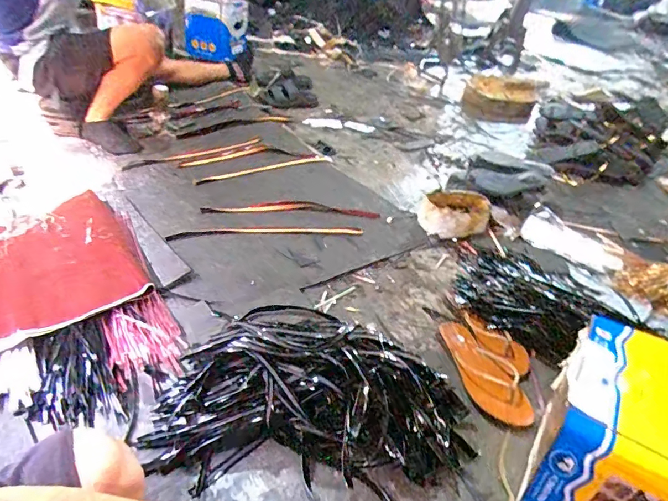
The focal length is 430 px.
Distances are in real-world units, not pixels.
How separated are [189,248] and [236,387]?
0.47m

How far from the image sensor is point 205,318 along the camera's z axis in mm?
840

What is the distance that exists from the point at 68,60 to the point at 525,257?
1540 millimetres

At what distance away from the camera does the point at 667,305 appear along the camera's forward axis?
1047mm

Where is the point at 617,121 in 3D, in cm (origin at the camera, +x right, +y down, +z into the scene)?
(114.3, -52.0, 180.7)

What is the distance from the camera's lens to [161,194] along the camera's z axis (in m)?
1.26

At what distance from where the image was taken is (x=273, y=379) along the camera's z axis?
65.1 centimetres

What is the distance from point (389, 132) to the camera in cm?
188.3

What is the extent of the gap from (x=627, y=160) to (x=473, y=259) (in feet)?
3.04

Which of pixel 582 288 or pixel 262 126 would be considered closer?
pixel 582 288

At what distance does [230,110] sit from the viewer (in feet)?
5.62

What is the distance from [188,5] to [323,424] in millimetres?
1999

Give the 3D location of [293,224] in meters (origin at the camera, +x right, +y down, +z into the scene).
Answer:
(-0.110, -0.070, 1.172)

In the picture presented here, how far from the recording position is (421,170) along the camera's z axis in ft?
5.15

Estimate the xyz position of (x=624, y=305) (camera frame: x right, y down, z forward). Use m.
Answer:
(0.682, 0.130, 1.054)

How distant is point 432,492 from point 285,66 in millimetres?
2049

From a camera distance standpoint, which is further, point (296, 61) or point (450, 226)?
point (296, 61)

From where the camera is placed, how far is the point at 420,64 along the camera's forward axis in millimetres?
2572

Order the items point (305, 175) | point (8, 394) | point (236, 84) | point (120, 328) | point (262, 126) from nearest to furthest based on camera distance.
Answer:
point (8, 394) < point (120, 328) < point (305, 175) < point (262, 126) < point (236, 84)

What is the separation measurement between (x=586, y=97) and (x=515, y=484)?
7.697ft

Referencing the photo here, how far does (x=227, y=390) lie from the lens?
2.138ft

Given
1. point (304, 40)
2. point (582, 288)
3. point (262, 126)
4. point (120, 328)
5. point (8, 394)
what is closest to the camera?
point (8, 394)

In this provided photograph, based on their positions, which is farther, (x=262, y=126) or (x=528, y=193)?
(x=262, y=126)
